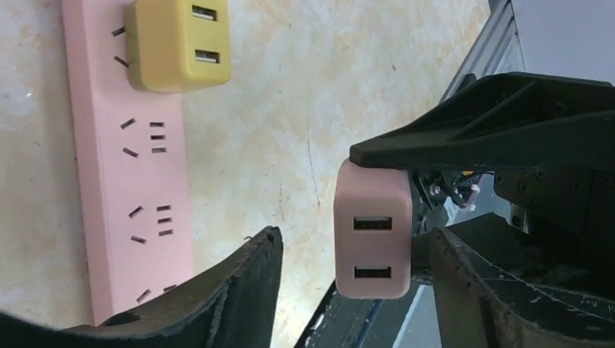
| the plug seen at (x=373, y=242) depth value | 0.14 meters |
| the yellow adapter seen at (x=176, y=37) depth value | 0.18 meters |
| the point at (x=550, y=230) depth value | 0.18 meters |
